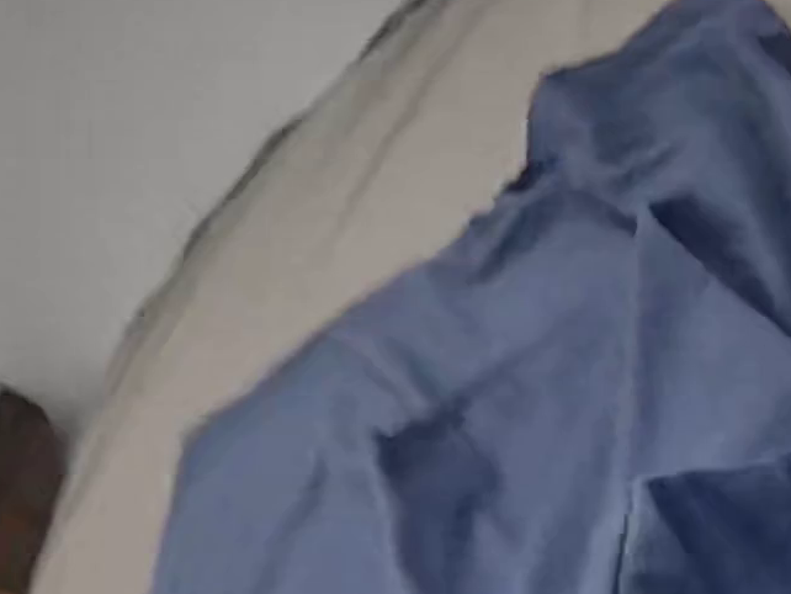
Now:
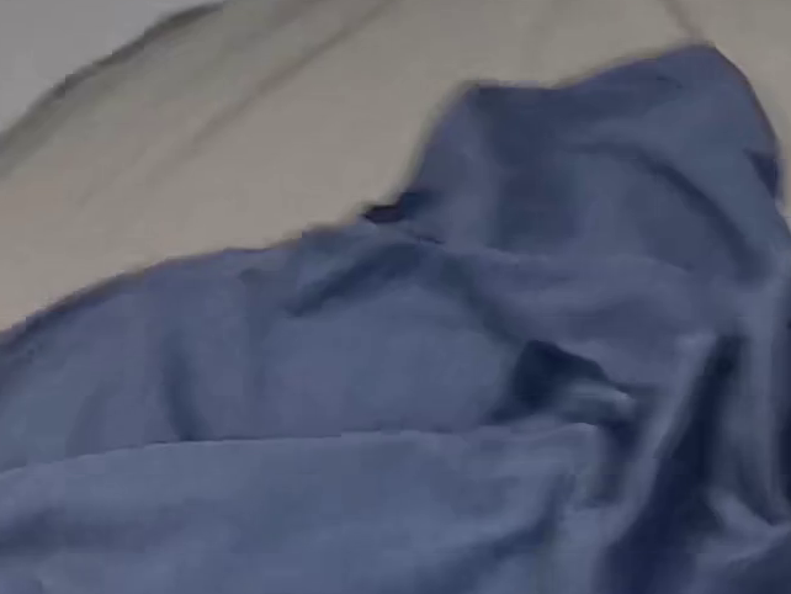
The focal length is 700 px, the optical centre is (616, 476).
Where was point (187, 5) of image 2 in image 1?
[280, 126]
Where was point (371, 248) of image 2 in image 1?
[519, 210]
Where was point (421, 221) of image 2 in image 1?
[549, 177]
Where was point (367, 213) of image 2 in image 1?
[507, 190]
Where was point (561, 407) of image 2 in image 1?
[686, 249]
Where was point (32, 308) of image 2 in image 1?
[258, 379]
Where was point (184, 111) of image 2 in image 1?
[322, 196]
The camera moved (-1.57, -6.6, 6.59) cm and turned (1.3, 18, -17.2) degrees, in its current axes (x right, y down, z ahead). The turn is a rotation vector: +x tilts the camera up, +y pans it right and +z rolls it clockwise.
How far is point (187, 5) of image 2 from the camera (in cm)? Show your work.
Same point in image 1: (280, 126)
Lens distortion: too large to triangulate
Estimated depth: about 85.9 cm
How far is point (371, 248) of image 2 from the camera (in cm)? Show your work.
Same point in image 1: (519, 210)
Lens distortion: too large to triangulate
Estimated depth: about 28.0 cm
